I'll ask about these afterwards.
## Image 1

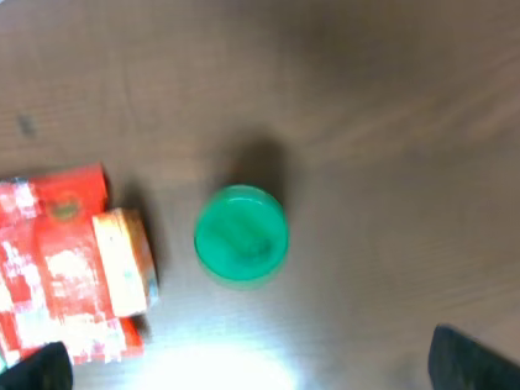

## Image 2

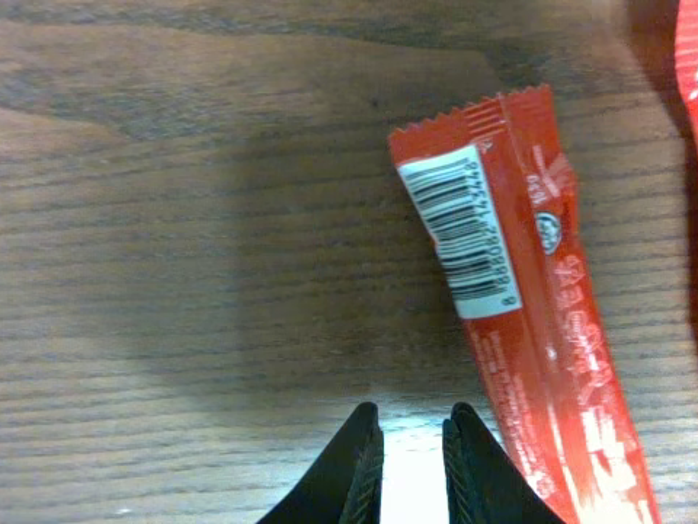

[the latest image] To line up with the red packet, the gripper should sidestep right.
